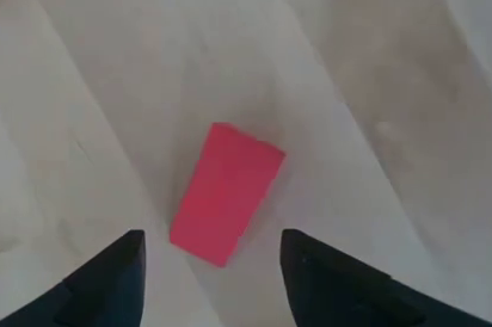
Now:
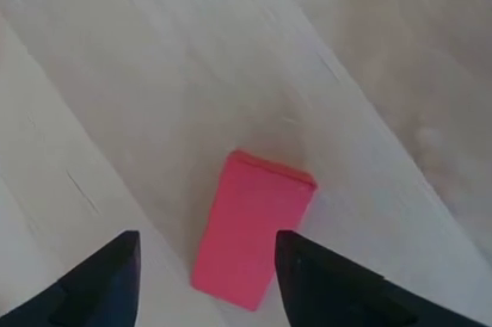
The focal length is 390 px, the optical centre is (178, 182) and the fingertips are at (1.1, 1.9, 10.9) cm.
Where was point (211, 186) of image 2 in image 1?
[196, 153]
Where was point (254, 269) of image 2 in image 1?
[226, 229]
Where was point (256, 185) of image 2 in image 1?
[234, 151]
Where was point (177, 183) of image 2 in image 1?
[166, 147]
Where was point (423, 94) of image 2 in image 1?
[386, 94]
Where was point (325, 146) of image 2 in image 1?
[298, 127]
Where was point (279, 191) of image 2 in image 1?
[255, 161]
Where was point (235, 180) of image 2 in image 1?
[217, 150]
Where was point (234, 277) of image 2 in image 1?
[208, 235]
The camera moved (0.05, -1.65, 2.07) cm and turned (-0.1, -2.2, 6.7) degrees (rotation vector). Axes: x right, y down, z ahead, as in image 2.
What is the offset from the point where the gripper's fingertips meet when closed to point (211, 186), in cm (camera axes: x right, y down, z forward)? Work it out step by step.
In image 1: (196, 153)
Lens distortion: small
Without the rotation = (196, 153) rotated by (0.1, 2.2, -6.7) degrees = (207, 149)
Shift in y = 149 − 186 = -37 px
Pixels from centre = 149 − 182 = -33 px
Depth = (focal length × move down − pixels from centre × move ahead) / shift = (390 × (-1.65) − (-33) × 2.07) / (-37) = (-643.5 − (-68.31)) / (-37) = -575.19 / (-37) = 15.5 cm
Right of the camera = (x − centre x) × depth / focal length = (211 − 178) × 15.5 / 390 = 1.3 cm
Down from the camera = (y − centre y) × depth / focal length = (186 − 182) × 15.5 / 390 = 0.2 cm
From the fingertips = (right, down, depth) − fingertips = (1.3, 0.2, 15.5) − (1.1, 1.9, 10.9) = (0.2, -1.7, 4.6) cm
Is that point where the fingertips would close? no
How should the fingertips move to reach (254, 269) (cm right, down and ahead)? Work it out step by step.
In image 1: (226, 229)
Lens distortion: small
Without the rotation = (226, 229) rotated by (0.1, 2.2, -6.7) degrees = (246, 222)
Shift in y = 222 − 269 = -47 px
Pixels from centre = 222 − 182 = 40 px
Depth = (focal length × move down − pixels from centre × move ahead) / shift = (390 × (-1.65) − 40 × 2.07) / (-47) = (-643.5 − 82.8) / (-47) = -726.3 / (-47) = 15.5 cm
Right of the camera = (x − centre x) × depth / focal length = (254 − 178) × 15.5 / 390 = 3.0 cm
Down from the camera = (y − centre y) × depth / focal length = (269 − 182) × 15.5 / 390 = 3.5 cm
From the fingertips = (right, down, depth) − fingertips = (3.0, 3.5, 15.5) − (1.1, 1.9, 10.9) = (1.9, 1.6, 4.6) cm
Is that point where the fingertips would close? no
